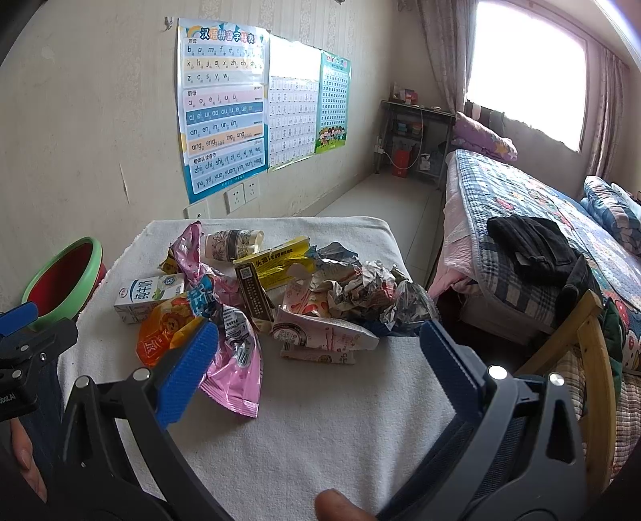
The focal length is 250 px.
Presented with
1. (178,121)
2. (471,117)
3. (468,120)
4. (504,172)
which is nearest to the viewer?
(178,121)

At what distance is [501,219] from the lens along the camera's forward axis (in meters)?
0.39

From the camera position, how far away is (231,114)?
0.68 meters

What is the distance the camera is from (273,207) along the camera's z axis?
42.66 inches

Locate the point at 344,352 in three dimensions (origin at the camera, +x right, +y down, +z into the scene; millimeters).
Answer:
(29, 111, 252)

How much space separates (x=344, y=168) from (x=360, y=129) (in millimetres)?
369

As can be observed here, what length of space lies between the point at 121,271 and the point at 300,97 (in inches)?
38.84

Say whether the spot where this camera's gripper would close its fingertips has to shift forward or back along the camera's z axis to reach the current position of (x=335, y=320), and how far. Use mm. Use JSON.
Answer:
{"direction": "forward", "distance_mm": 123}

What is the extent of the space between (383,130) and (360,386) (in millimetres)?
2364

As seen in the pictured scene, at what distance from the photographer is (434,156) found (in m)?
2.02

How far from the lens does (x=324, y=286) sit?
29.5 cm

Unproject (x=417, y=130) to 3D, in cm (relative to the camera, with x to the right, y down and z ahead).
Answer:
(96.9, -118.8, 207.4)

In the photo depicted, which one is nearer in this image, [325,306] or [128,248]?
[325,306]

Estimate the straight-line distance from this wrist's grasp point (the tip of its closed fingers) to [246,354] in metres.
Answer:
0.13

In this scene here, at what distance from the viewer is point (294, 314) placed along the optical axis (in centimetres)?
24.8

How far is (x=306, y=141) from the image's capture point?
1.13m

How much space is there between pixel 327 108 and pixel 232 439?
138.9 centimetres

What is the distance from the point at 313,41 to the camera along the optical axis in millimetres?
838

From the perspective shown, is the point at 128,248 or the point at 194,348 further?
the point at 128,248

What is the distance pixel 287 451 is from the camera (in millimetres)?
170

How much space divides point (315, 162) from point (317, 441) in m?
1.27

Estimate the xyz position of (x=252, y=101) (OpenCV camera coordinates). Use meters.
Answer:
(-0.234, -0.528, 0.736)

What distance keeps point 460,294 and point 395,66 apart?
2469 millimetres

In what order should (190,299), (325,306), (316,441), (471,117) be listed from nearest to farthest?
(316,441), (190,299), (325,306), (471,117)

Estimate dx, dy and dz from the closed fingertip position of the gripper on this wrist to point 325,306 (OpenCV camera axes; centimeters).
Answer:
(0.7, 2.8, 15.5)

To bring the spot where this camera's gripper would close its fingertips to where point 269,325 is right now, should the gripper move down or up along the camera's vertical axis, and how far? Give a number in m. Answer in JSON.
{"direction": "down", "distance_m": 0.043}
